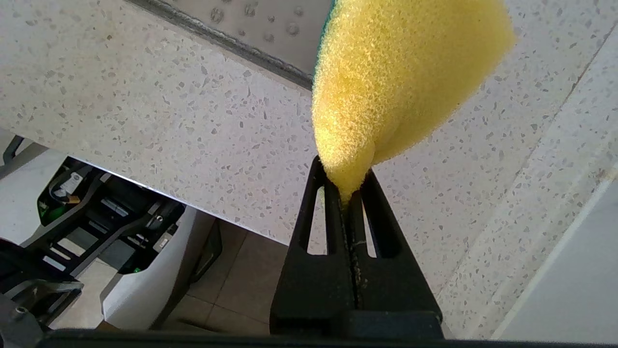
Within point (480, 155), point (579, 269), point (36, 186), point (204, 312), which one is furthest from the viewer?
point (204, 312)

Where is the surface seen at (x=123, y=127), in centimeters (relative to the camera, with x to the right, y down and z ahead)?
(-11.9, -3.0, 19.9)

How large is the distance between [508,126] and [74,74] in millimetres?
280

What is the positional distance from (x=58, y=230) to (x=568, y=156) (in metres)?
0.976

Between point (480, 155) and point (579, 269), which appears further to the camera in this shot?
point (480, 155)

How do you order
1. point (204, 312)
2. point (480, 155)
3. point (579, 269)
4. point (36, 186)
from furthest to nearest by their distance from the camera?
point (204, 312)
point (36, 186)
point (480, 155)
point (579, 269)

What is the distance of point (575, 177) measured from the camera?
7.16 inches

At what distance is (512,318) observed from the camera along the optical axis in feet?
0.644

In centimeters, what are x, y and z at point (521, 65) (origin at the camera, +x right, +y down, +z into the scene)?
(13.7, -7.1, 20.1)

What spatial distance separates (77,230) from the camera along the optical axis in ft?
2.682

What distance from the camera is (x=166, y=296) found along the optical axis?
928mm

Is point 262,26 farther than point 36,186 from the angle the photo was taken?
No

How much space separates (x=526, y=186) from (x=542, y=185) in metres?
0.011

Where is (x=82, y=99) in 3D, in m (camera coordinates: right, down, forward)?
(-0.141, -0.046, 0.193)

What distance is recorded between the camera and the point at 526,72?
203mm

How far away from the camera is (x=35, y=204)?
2.742 ft

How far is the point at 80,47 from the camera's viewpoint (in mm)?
186

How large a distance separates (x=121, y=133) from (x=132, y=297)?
0.901m

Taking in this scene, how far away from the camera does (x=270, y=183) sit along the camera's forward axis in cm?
21.4

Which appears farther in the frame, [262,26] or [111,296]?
[111,296]

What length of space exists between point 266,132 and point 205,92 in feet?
0.149

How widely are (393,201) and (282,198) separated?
7.8 cm

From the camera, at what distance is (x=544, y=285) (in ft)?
0.622
